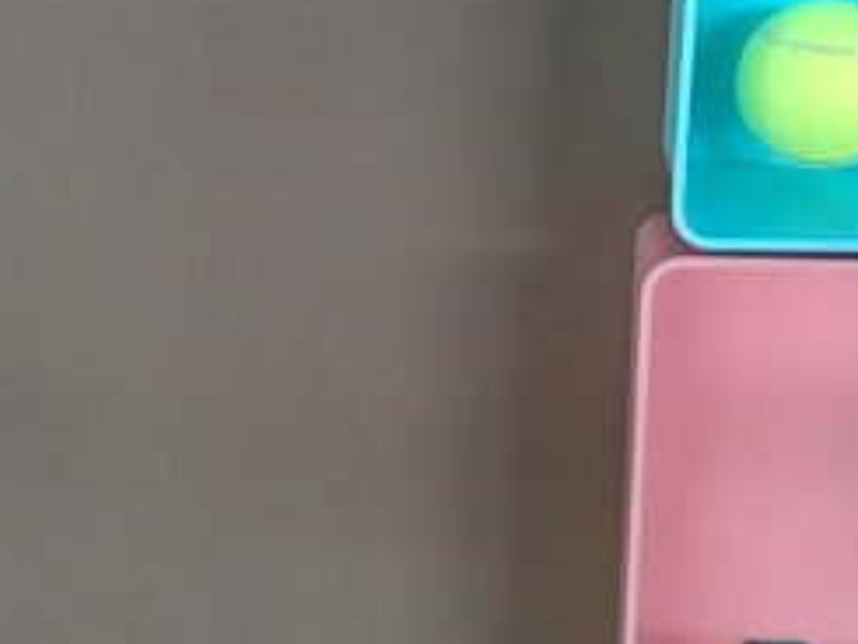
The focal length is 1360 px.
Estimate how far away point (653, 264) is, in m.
0.510
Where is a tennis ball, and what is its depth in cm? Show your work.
Position in the image: (821, 68)
Endpoints: (821, 1), (821, 166)
Size in the image = 166 - 1 = 165 px
True size ≈ 6.4 cm
Distance = focal length × true size / size in the image = 1360 × 6.4 / 165 = 52.8 cm
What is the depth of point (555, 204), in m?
0.585
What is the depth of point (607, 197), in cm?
58.3
